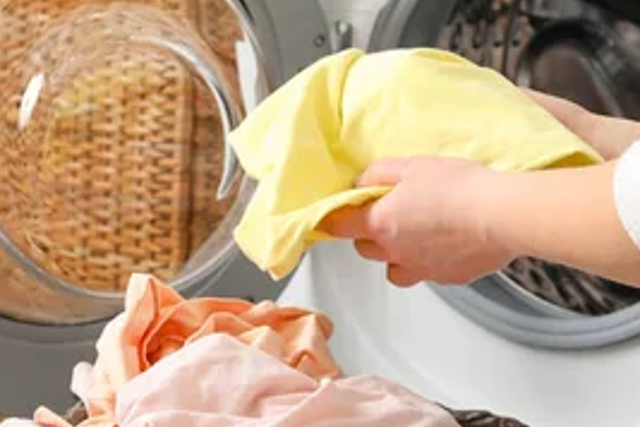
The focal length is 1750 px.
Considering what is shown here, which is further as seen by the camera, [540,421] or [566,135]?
[540,421]

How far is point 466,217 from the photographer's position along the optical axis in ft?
3.48

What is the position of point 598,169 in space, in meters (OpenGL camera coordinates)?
(0.16, 0.03, -1.01)

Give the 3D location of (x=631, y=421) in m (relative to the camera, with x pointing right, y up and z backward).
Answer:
(0.25, -0.17, -1.42)

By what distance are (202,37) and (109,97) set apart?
11 centimetres

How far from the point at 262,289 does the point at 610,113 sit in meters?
0.35

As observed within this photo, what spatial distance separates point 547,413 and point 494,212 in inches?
18.4

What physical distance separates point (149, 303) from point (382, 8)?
397 mm

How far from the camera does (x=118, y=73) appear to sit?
1637 millimetres

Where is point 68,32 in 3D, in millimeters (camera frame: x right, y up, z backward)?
(-233, 167, -1605)

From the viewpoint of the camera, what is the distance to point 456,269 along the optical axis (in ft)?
3.61

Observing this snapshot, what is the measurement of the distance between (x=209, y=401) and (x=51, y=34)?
0.56 m

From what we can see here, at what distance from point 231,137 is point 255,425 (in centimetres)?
28

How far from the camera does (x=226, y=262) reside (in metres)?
1.56

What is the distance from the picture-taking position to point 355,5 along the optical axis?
5.13ft

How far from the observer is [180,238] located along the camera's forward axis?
1.65 metres

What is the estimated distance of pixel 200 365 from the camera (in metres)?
1.17

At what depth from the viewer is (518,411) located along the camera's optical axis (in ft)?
4.87

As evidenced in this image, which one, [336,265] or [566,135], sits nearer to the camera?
[566,135]

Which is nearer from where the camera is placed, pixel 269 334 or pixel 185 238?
pixel 269 334

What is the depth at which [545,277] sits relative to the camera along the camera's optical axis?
1570 millimetres
